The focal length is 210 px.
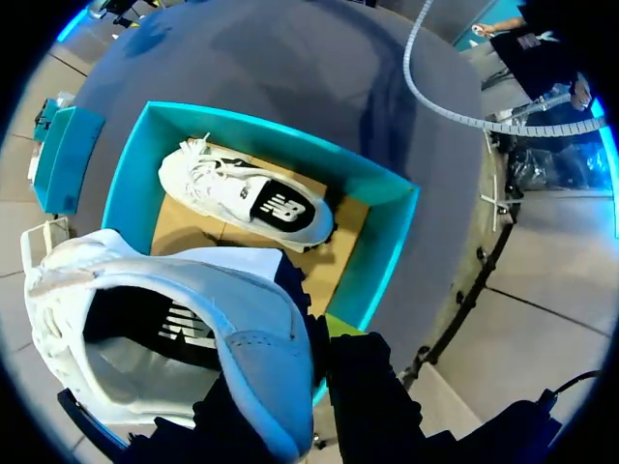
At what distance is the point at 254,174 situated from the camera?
8.71 inches

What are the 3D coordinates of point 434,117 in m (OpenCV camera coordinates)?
(0.273, -0.257, 0.323)

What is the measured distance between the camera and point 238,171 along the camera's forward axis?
0.220 meters

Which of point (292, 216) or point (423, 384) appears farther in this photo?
point (423, 384)

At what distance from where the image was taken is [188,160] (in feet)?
0.769

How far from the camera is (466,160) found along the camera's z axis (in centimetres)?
33.1

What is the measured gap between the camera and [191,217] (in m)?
0.316

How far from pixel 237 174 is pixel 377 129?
0.264 meters

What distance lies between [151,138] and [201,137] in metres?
0.097

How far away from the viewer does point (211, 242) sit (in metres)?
0.321

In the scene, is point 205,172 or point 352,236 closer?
point 205,172

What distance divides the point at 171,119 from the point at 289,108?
8.05 inches

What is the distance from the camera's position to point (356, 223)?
32.5 centimetres

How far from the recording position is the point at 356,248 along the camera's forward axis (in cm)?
31.7

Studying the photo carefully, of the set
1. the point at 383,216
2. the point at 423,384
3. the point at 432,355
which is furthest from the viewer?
the point at 432,355

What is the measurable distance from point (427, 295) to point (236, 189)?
38.2cm

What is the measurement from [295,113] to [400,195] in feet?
0.780

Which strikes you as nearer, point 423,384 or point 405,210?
point 405,210

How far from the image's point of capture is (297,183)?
235 mm

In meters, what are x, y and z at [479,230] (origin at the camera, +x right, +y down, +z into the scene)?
(1.291, -0.046, 1.144)

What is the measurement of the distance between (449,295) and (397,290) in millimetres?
1228

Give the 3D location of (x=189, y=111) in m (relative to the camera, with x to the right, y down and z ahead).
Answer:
(-0.143, -0.151, 0.182)

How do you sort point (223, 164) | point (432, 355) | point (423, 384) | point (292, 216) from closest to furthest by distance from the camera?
point (223, 164), point (292, 216), point (423, 384), point (432, 355)
